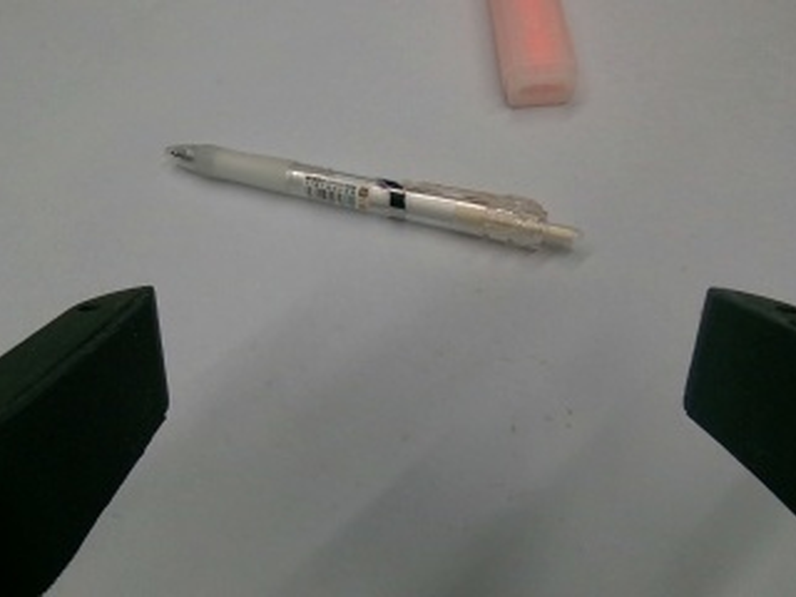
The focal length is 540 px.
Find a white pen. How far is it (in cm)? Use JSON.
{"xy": [503, 217], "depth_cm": 17.0}
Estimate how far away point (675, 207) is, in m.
0.17
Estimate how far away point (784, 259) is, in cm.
15.7
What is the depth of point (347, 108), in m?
0.21
